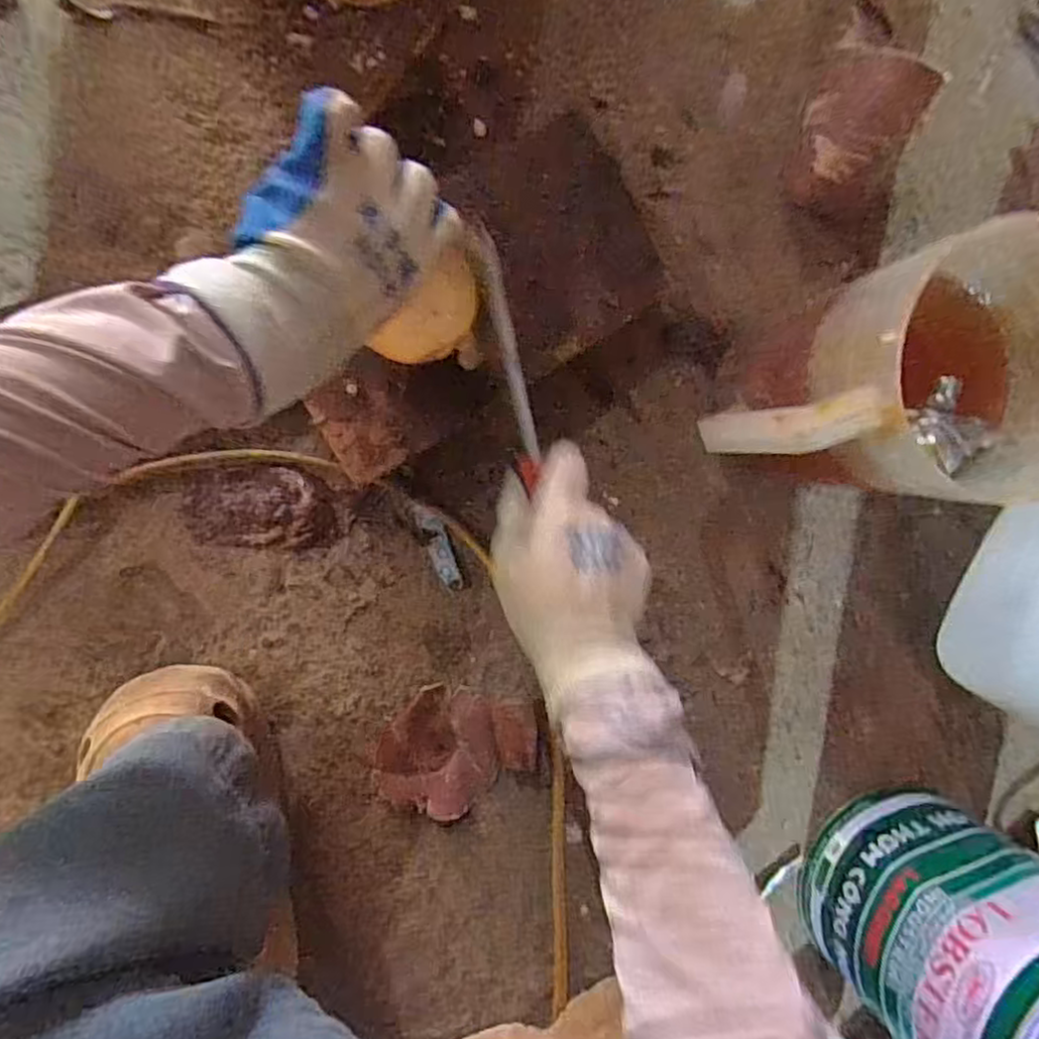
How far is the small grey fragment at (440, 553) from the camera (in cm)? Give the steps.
Endpoints: (427, 507), (453, 590)
True size ≈ 6.4 cm
Apparent size = sqrt((453 - 427)^2 + (590 - 507)^2) = 87 px
Focal length ≈ 680 px
Distance from the camera = focal length * true size / apparent size = 680 * 6.4 / 87 = 50.0 cm
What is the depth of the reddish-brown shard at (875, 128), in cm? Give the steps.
Endpoints: (898, 48), (801, 207)
True size ≈ 13.6 cm
Apparent size = sqrt((898 - 801)^2 + (207 - 48)^2) = 186 px
Distance from the camera = focal length * true size / apparent size = 680 * 13.6 / 186 = 49.7 cm
